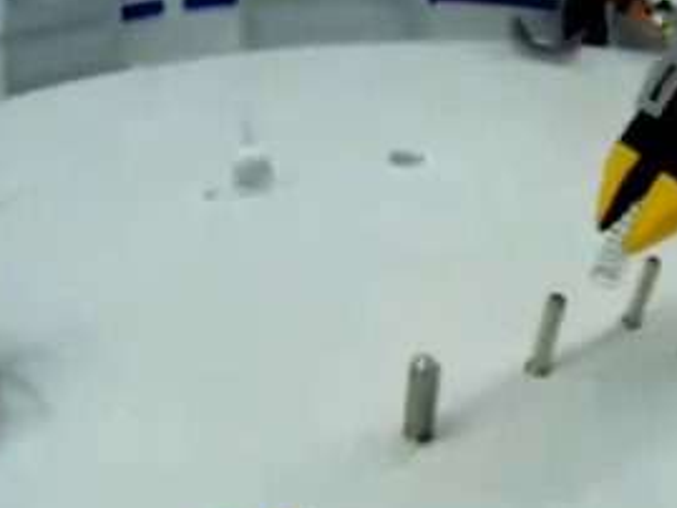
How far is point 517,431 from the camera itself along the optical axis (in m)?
0.273

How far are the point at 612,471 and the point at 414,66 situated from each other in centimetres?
82.0

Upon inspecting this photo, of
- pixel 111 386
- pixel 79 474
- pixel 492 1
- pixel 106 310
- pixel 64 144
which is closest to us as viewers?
pixel 79 474

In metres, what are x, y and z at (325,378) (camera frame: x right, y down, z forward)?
(-0.009, 0.073, 0.314)

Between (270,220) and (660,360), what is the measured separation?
332 millimetres

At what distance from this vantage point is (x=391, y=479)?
0.255 meters

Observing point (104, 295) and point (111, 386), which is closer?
point (111, 386)

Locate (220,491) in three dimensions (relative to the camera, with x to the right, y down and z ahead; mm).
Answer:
(-67, 117, 251)

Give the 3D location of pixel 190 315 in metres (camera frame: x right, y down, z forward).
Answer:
(-0.106, 0.041, 0.365)

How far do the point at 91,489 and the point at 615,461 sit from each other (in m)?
0.289

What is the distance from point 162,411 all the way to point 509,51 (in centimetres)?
109.0

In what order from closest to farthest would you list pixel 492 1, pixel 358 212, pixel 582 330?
pixel 582 330 < pixel 358 212 < pixel 492 1

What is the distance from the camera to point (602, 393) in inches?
11.44

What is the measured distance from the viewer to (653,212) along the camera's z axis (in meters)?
0.224

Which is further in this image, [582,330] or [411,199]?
[411,199]

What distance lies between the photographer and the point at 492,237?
1.449 feet

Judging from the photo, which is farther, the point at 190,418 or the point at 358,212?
the point at 358,212

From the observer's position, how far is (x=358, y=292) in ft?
1.250

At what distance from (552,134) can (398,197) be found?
0.952 feet

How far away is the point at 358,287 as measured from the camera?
385mm

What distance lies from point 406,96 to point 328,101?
0.390 feet

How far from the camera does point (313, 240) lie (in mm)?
438

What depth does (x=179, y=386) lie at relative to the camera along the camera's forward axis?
312 mm
